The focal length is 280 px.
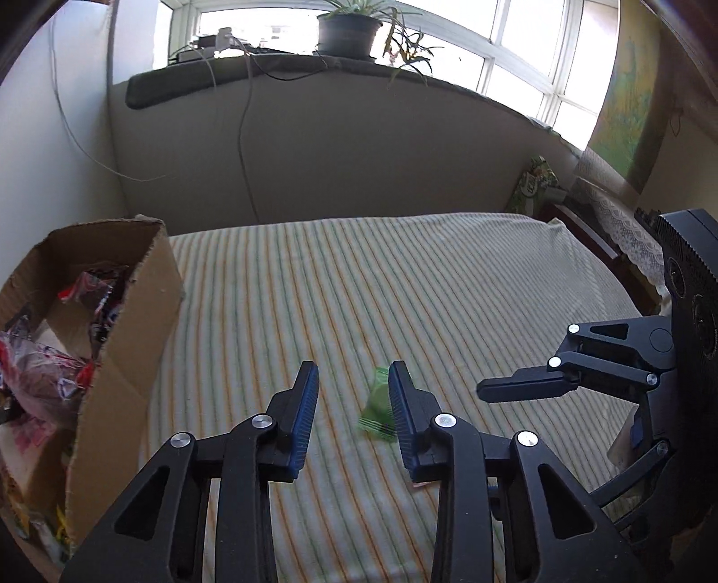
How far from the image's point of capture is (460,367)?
0.595ft

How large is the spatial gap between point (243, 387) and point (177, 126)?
529 millimetres

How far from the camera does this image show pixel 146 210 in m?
0.470

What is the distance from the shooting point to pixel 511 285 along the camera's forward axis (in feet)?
0.834

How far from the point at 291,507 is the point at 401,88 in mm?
689

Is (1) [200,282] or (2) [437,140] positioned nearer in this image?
(1) [200,282]

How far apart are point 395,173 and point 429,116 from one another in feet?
0.571

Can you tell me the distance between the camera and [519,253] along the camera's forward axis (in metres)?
0.302

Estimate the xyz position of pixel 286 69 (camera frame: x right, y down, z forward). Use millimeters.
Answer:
(-126, -432, 379)

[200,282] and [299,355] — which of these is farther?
[200,282]

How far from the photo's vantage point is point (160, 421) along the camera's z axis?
0.393ft

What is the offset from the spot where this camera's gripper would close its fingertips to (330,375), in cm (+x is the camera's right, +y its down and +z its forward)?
(-1.4, 1.3, 3.3)

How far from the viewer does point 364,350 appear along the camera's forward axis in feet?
0.592

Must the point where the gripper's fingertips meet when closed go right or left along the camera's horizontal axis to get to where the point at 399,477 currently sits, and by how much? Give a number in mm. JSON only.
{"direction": "right", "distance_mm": 25}

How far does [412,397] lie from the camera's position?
89mm

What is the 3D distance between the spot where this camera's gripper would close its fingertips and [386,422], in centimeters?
4.4

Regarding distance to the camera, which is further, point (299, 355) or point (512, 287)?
point (512, 287)

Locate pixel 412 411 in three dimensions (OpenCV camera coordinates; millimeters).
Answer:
(19, 36, 82)

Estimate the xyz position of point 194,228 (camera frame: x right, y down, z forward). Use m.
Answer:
(-0.369, -0.160, 0.552)

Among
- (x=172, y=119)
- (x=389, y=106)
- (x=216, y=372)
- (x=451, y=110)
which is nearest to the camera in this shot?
(x=216, y=372)

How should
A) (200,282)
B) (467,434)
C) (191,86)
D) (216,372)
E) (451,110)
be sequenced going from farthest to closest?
(451,110) → (191,86) → (200,282) → (216,372) → (467,434)

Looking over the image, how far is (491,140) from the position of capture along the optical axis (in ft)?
2.107

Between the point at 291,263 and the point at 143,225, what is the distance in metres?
0.125

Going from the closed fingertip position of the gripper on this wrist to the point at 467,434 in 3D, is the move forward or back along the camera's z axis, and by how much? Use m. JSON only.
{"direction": "back", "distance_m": 0.062}

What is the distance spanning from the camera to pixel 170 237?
0.229 m

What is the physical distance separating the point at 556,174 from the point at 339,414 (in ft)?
3.970

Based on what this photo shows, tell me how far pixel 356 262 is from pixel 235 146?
0.423 meters
